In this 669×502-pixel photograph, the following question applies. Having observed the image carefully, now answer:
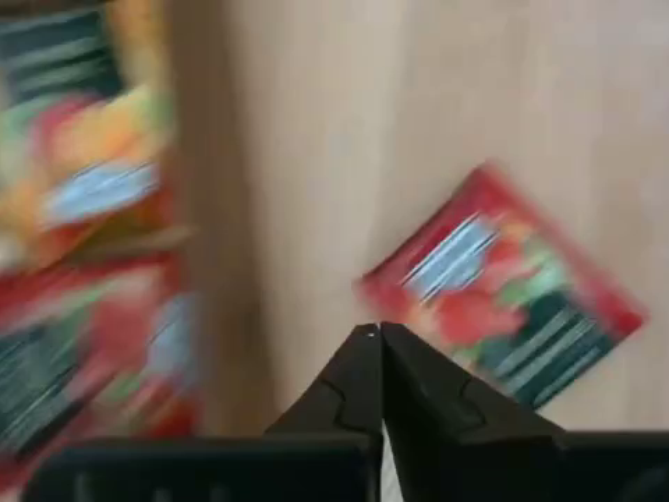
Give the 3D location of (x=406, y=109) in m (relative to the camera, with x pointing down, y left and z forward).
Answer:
(-0.057, -0.029, 0.183)

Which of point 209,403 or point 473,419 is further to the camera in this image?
point 209,403

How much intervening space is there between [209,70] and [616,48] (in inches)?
5.98

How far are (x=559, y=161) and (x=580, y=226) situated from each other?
0.03 meters

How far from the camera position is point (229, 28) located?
204 mm

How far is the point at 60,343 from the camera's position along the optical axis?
0.15 metres

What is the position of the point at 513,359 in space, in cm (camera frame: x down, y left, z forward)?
(4.1, -6.7, 16.9)

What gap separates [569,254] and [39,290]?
18.9 cm

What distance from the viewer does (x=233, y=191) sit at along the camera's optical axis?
18.9 centimetres

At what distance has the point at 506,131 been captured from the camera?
172 millimetres

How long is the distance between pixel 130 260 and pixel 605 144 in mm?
174

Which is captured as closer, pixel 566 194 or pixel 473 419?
pixel 473 419

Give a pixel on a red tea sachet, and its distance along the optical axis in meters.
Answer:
[505,285], 0.171 meters

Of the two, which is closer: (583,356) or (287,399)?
(583,356)

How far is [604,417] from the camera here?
161mm

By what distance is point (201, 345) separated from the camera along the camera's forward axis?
0.16 meters

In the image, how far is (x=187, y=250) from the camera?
15.8 cm

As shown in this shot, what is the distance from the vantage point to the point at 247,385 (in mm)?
191
